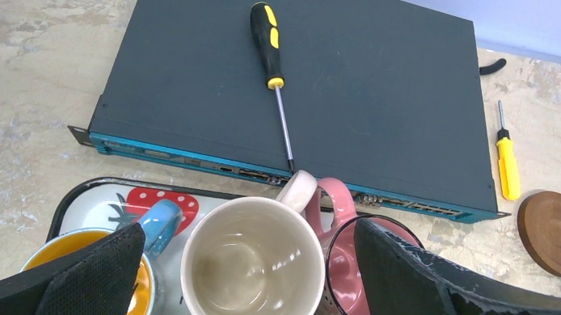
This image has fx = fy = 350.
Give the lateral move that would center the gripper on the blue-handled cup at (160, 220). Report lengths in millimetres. 72mm left
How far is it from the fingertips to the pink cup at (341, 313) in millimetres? 122mm
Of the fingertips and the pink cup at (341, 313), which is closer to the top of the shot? the fingertips
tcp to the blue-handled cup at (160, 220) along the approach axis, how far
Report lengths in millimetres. 61mm
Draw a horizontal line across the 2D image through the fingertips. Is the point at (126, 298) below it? yes
